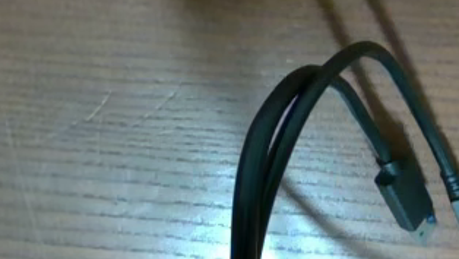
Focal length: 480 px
Query: How wide is the black USB plug located at (401, 180) where the fingers would close on it in cm?
Result: 1.6
